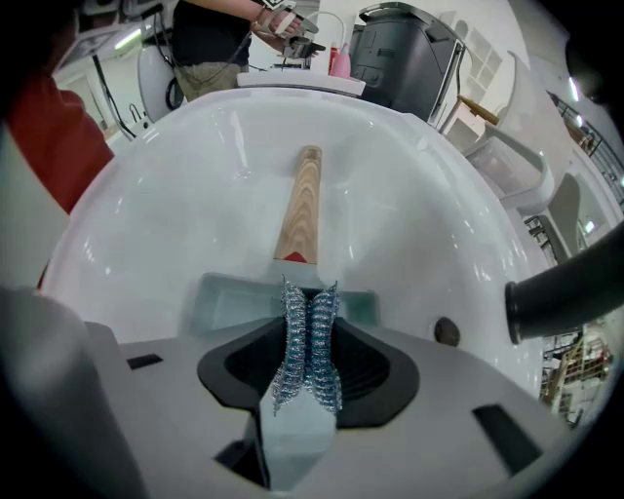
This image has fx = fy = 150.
**How far into the scene is the handle near (299,200), counting from the camera? Answer in a sentence.**
The handle near (299,200) has a depth from the camera of 0.143 m.

**Does the gap between the lens and the spot at pixel (359,122) exceed 0.4 m? Write 1 for yes and 0 for no.**
0

**Is the spot at pixel (418,318) nearer the camera than the spot at pixel (257,309), or is it the reverse? Answer in a sentence.**
The spot at pixel (418,318) and the spot at pixel (257,309) differ in depth, and the closer of them is the spot at pixel (418,318).

